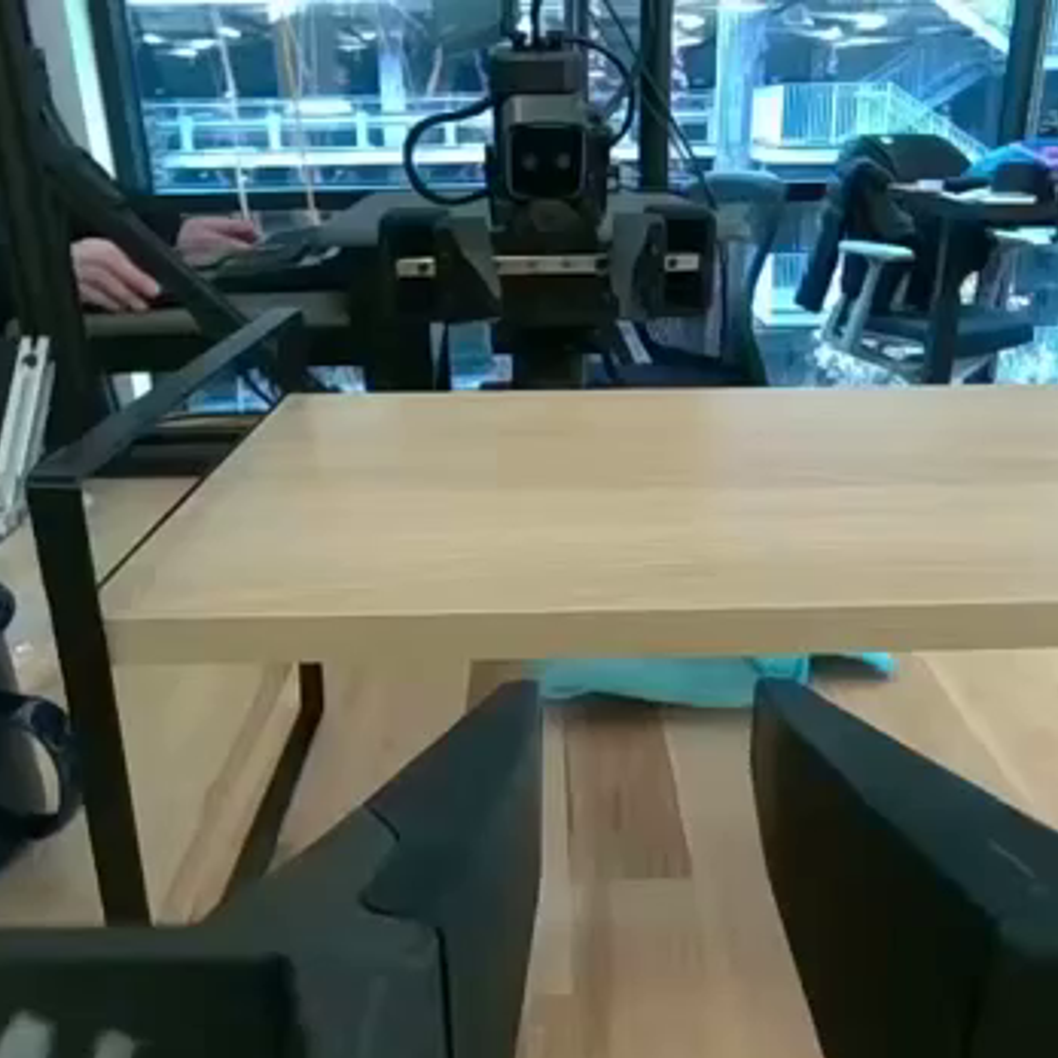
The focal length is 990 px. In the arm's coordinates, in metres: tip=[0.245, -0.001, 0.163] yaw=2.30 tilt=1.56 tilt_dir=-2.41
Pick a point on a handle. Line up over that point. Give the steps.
Handle: at (28, 714)
Where the gripper would land: (644, 1009)
Gap right in the image: about -0.191 m
Gap up in the image: about 0.193 m
Image right, in the arm's axes = (cos(yaw), sin(yaw)) = (cos(2.30), sin(2.30)) = (-0.666, 0.746)
Image up, in the arm's axes = (-sin(yaw), cos(yaw)) = (-0.746, -0.666)
Move = gap right * image right + gap up * image up = -0.191 * (-0.666, 0.746) + 0.193 * (-0.746, -0.666) = (-0.017, -0.271) m
Target = tip + move = (0.245, -0.001) + (-0.017, -0.271) = (0.228, -0.272) m
Distance to move = sqrt((-0.017)^2 + (-0.271)^2) = 0.272 m
Lined up already (within 0.02 m)? 0.272 >= 0.02, so no
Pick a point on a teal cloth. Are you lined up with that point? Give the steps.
Teal cloth: at (705, 684)
Where the gripper would land: (644, 1009)
Gap right in the image: about 0.053 m
Gap up in the image: about 0.292 m
Image right, in the arm's axes = (cos(yaw), sin(yaw)) = (cos(2.30), sin(2.30)) = (-0.666, 0.746)
Image up, in the arm's axes = (-sin(yaw), cos(yaw)) = (-0.746, -0.666)
Move = gap right * image right + gap up * image up = 0.053 * (-0.666, 0.746) + 0.292 * (-0.746, -0.666) = (-0.253, -0.155) m
Target = tip + move = (0.245, -0.001) + (-0.253, -0.155) = (-0.008, -0.156) m
Distance to move = sqrt((-0.253)^2 + (-0.155)^2) = 0.297 m
Lined up (within 0.02 m)? 0.297 >= 0.02, so no
